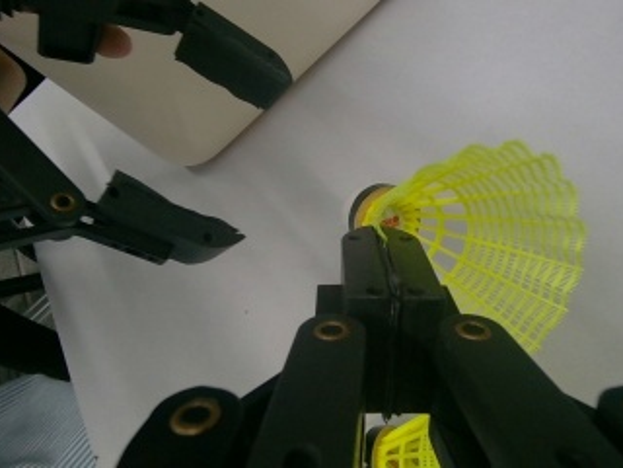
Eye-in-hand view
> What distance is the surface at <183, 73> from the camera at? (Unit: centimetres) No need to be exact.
24 cm
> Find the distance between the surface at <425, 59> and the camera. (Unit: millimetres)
258 mm
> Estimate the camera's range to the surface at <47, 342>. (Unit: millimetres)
512 mm
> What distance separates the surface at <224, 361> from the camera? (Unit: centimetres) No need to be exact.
23 cm
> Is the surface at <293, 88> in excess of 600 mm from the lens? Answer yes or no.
no
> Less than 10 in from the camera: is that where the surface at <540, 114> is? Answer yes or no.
yes
